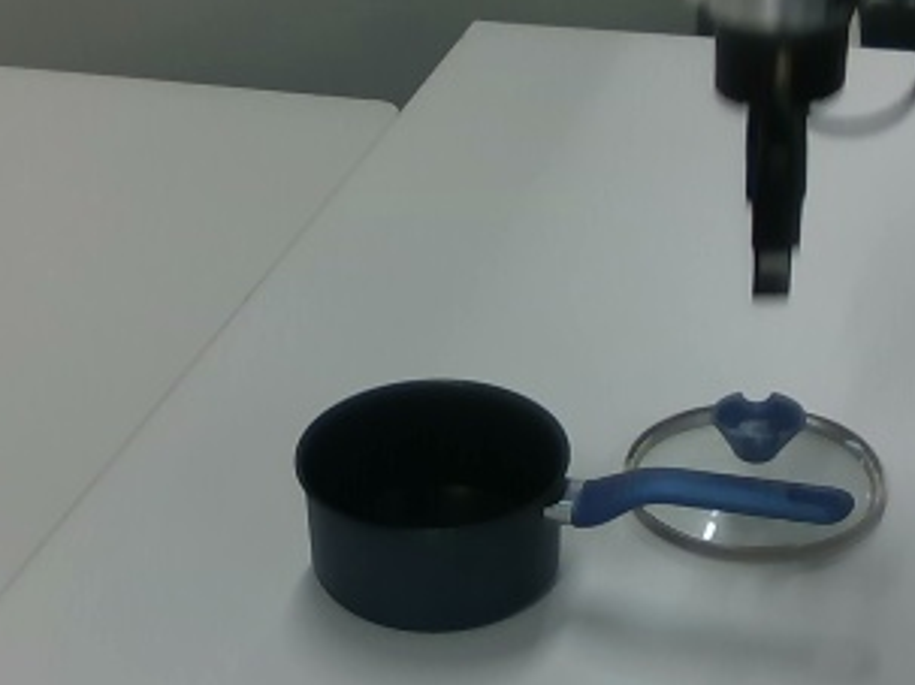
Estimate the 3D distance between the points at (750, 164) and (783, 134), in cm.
3.2
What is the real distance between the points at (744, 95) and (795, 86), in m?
0.029
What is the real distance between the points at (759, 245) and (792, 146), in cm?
6.0
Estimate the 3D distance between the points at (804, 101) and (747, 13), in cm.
6.4
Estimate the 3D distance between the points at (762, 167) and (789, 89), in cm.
4.7
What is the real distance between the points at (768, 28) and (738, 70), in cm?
3.0
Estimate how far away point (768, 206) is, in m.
1.047
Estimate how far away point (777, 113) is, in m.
1.046
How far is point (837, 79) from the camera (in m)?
1.048
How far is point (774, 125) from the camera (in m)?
1.051
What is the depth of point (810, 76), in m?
1.035
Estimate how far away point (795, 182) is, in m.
1.037
